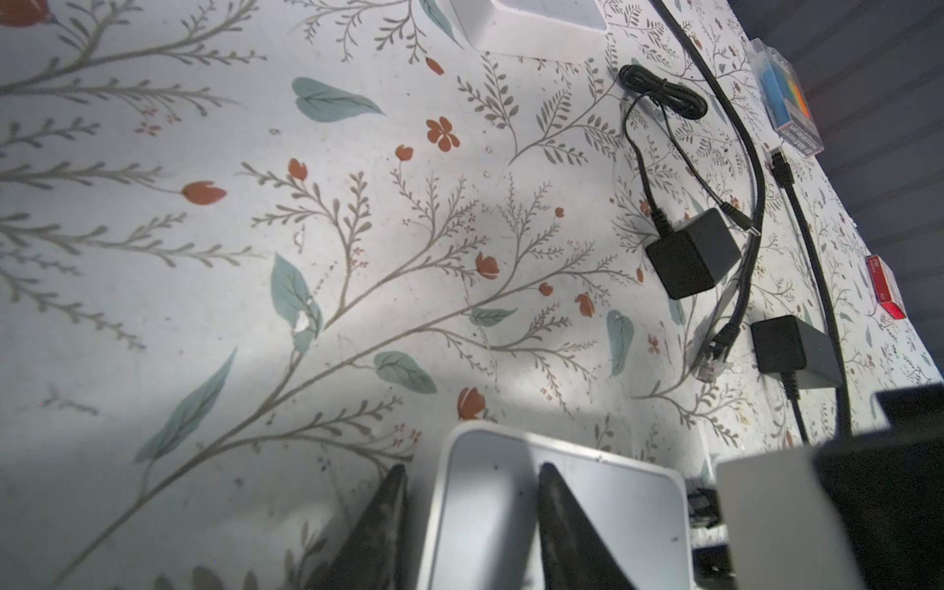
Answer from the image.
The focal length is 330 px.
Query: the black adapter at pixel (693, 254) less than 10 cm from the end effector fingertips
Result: no
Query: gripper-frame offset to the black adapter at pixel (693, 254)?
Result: 12.3 cm to the right, 2.5 cm up and 10.8 cm forward
